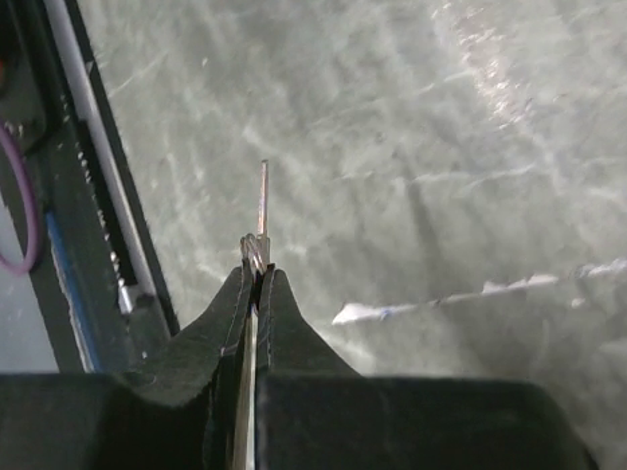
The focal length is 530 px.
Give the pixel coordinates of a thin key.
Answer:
(265, 204)

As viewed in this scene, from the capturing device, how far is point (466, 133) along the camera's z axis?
0.17m

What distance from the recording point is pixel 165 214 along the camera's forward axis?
26.9 cm

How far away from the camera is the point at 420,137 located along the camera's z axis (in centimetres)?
17.5

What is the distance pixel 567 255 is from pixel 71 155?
27.6 centimetres

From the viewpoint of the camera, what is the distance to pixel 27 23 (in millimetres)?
312

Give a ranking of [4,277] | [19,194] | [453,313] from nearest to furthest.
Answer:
[453,313], [19,194], [4,277]

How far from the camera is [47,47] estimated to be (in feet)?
1.00

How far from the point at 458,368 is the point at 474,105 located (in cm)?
8.7

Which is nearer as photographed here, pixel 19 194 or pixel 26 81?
pixel 26 81

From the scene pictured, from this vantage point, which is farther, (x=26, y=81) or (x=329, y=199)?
(x=26, y=81)

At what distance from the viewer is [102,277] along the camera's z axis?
31.8 cm

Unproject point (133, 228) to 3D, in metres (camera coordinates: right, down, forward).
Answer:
(-0.104, -0.003, 0.300)

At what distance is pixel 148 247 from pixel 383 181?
0.16m

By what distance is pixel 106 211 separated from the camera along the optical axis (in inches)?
12.16

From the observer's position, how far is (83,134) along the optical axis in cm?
30.8

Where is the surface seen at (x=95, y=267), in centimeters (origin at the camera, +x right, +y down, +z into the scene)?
(-13.5, 2.0, 32.0)

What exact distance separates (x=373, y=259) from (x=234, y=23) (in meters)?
0.11
